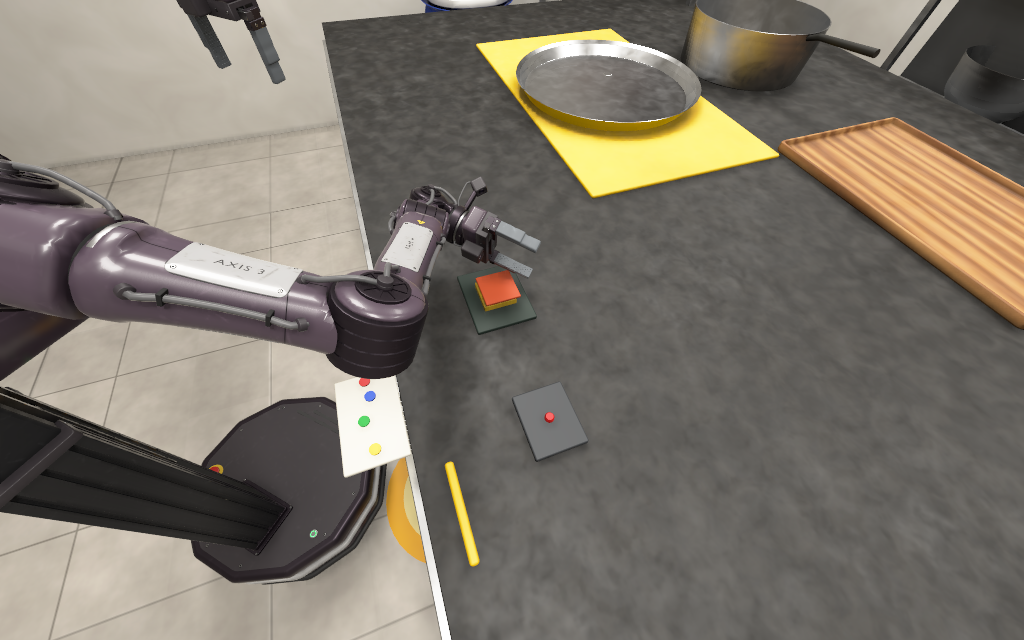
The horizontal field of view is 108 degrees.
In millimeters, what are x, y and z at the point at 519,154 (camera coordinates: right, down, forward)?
(21, -466, 1057)

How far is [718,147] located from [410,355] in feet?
3.666

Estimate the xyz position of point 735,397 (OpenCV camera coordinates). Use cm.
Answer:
(38.5, 13.3, 64.7)

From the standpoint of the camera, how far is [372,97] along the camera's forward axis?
1.226 m

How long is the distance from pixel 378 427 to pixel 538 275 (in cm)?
42.8

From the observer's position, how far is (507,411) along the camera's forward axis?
623 mm

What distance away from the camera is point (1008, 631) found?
473 millimetres

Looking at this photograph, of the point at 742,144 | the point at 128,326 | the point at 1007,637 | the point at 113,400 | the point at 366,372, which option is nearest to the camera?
the point at 366,372

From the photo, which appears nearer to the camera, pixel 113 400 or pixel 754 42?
pixel 754 42

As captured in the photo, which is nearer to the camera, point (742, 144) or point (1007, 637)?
point (1007, 637)

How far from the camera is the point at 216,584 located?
1174mm

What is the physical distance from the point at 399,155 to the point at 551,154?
0.424 m

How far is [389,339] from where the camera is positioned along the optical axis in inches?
13.85

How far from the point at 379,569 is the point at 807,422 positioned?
1.255 metres

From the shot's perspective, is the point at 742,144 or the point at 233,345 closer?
the point at 742,144

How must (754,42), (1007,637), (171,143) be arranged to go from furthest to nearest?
(171,143) → (754,42) → (1007,637)

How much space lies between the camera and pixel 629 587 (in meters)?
0.490

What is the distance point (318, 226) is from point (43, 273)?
2.051 meters

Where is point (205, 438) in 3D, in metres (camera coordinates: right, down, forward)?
(-1.167, 0.451, 1.430)

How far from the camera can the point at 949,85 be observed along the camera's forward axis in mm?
1572

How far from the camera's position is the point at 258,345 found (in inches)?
65.69

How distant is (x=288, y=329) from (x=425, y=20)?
1.848 metres

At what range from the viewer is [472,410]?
62.3 cm
